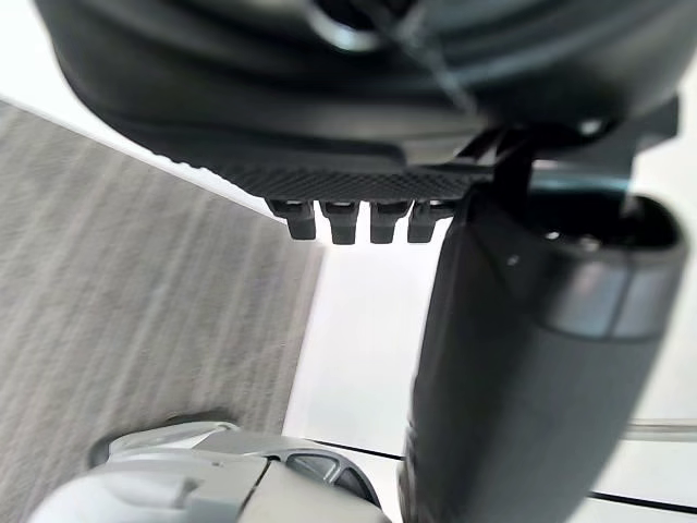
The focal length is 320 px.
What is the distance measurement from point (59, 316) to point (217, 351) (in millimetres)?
230

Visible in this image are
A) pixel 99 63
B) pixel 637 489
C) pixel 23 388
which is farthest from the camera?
pixel 23 388

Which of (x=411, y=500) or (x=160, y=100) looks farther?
(x=411, y=500)

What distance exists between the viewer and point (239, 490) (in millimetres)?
141

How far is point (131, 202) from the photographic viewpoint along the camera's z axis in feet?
1.90

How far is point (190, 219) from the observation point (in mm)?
624

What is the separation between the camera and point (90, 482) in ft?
0.45

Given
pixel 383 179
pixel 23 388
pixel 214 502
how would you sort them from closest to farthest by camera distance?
1. pixel 383 179
2. pixel 214 502
3. pixel 23 388

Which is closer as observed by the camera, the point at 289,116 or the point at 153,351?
the point at 289,116

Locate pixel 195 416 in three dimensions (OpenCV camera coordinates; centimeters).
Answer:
(-28.1, 22.9, 54.1)

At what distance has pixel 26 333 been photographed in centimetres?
46.0

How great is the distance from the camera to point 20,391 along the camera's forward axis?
44.0cm

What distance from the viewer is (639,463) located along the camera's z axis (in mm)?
172

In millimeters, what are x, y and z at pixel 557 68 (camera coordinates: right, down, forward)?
(23, -25, 39)

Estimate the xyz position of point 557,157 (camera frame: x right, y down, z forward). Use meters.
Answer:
(0.028, -0.017, 0.047)

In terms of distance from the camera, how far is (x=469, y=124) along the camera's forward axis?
0.05 m

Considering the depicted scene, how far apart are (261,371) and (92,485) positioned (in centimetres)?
49.5

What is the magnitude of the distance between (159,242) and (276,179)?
61.8 centimetres

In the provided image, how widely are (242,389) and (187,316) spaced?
162mm

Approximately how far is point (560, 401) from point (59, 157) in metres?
0.76

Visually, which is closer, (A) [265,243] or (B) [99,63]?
(B) [99,63]

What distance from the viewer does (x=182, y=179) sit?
0.64 metres

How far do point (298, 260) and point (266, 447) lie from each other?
55.1 centimetres
